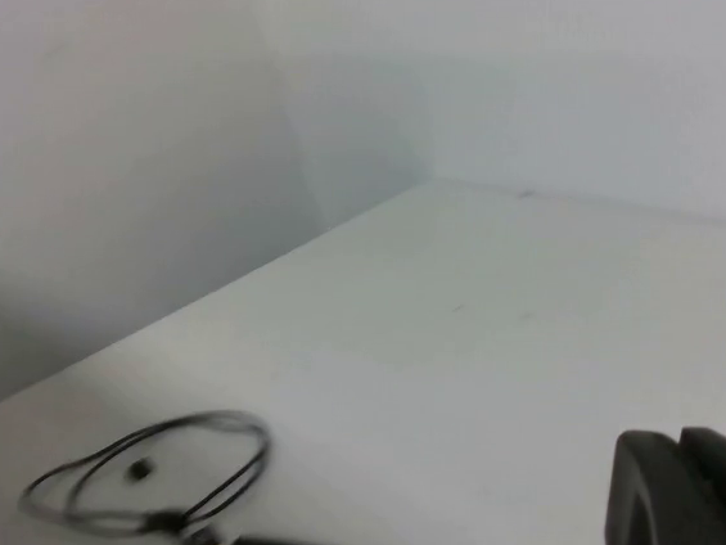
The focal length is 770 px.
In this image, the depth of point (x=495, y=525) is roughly 41.7 centimetres.
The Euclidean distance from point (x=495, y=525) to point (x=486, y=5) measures 49.0 centimetres.
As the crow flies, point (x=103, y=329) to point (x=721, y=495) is 88.2 centimetres.
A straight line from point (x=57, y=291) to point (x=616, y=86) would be 60.3 centimetres long.
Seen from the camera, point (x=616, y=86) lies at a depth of 67.4 centimetres.
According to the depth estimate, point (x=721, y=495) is 9.1 centimetres from the camera.
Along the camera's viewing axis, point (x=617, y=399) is 49.4 centimetres out.
